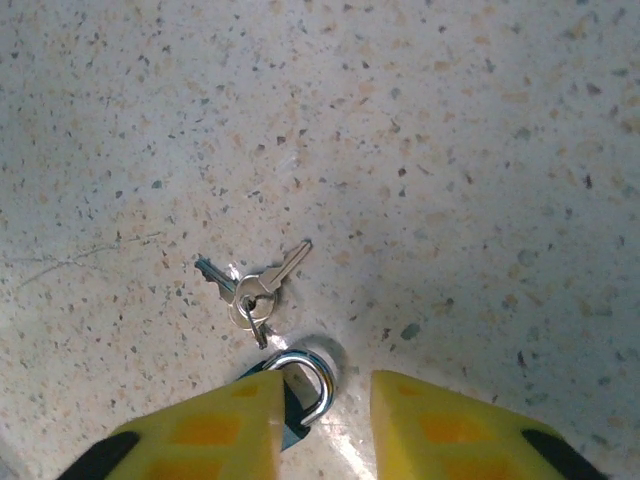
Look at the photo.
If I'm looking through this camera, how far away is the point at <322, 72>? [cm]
10.7 cm.

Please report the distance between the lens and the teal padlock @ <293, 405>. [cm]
11.4 cm.

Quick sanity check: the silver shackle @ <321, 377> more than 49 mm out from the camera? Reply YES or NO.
YES.

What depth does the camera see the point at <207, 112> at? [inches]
4.8 in.

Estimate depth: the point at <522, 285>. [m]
0.092 m.

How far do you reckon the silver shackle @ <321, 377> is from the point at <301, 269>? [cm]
3.1 cm.

